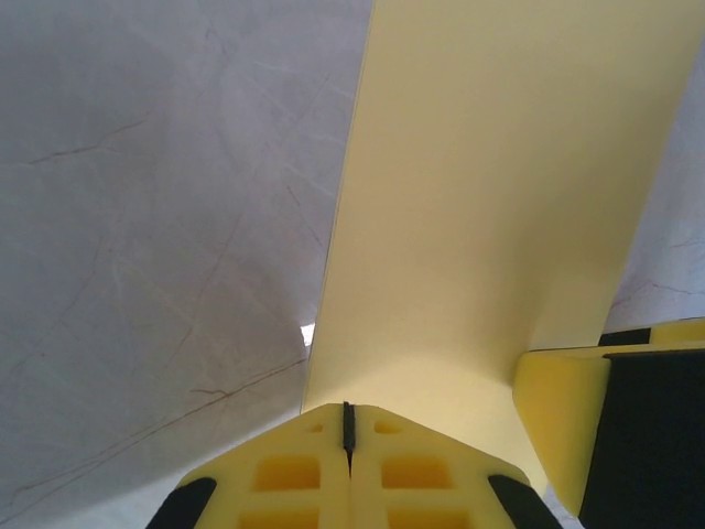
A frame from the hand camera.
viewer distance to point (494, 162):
4.3 in
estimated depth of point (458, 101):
3.9 in
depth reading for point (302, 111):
3.2 in
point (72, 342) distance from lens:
2.8 in
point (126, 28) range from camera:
2.5 in
